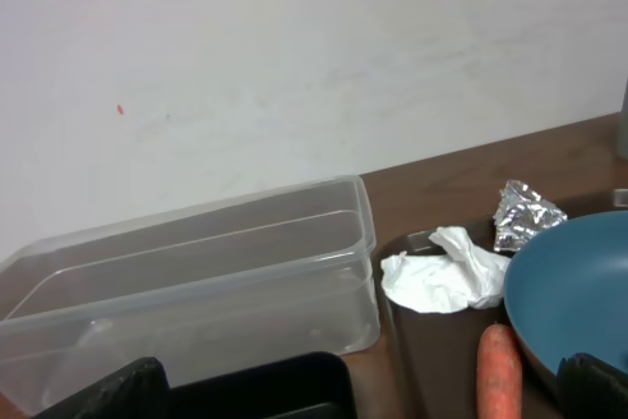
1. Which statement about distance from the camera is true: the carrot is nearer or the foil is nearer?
The carrot is nearer.
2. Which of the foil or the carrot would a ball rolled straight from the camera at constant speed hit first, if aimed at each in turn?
The carrot.
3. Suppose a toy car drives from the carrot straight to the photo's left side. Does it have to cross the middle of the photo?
Yes.
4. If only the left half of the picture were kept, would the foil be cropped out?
Yes.
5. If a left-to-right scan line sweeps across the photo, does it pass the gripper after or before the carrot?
Before.
